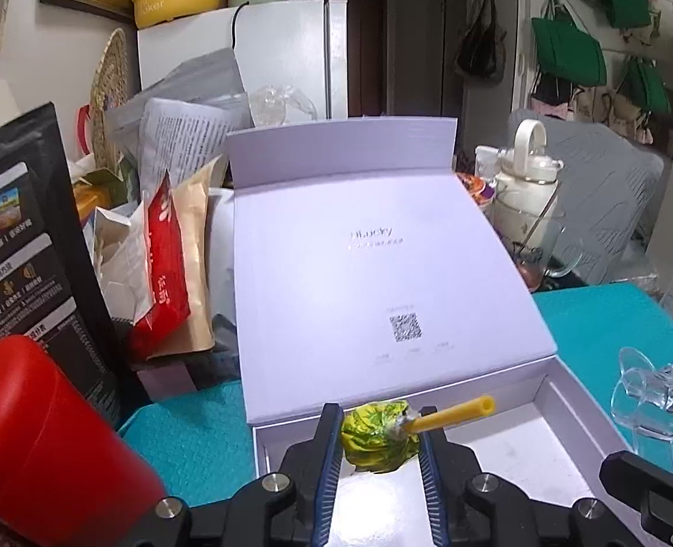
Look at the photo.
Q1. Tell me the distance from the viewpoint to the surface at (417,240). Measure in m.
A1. Around 0.281 meters.

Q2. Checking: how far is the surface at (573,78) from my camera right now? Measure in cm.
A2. Looks like 128.8 centimeters.

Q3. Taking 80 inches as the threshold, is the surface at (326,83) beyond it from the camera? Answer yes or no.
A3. no

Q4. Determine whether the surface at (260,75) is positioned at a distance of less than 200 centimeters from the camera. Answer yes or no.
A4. yes

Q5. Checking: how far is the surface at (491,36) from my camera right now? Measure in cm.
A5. It's about 159.5 centimeters away.

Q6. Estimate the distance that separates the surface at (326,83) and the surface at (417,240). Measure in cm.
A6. About 68.9 centimeters, straight-line.

